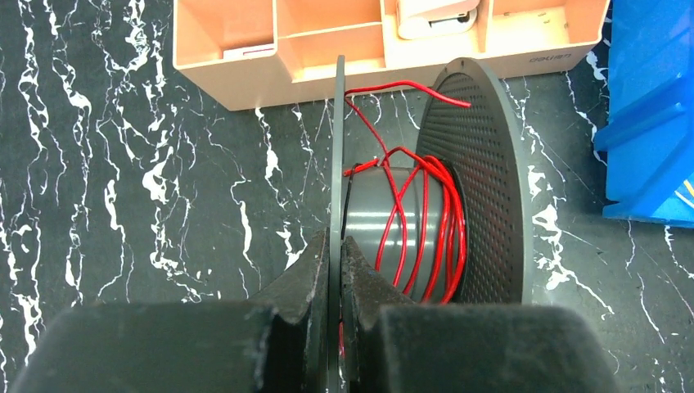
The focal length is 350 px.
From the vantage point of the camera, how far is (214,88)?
307 millimetres

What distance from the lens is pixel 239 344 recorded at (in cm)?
3.2

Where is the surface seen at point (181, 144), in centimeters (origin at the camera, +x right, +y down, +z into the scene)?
(-16.3, -5.7, 36.0)

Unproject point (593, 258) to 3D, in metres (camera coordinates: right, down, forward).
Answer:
(0.206, 0.047, 0.285)

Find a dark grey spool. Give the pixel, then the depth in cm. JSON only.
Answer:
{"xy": [385, 217], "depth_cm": 17.7}

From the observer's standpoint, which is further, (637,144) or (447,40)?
(447,40)

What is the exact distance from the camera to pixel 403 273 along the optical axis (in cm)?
17.5

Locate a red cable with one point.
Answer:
(425, 221)

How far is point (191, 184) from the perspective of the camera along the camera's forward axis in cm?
35.3

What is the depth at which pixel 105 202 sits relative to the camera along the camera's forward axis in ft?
1.202

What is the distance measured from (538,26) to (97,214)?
46.6 centimetres

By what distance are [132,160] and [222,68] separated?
0.167 m

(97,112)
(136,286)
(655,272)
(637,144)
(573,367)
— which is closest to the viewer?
(573,367)

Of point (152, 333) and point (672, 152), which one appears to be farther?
point (672, 152)

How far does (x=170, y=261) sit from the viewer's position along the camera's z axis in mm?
345

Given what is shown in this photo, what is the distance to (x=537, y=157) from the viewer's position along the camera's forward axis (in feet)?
0.991

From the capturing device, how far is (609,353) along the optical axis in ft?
0.900

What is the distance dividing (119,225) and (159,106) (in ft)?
0.426

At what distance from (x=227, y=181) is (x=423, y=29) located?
225mm
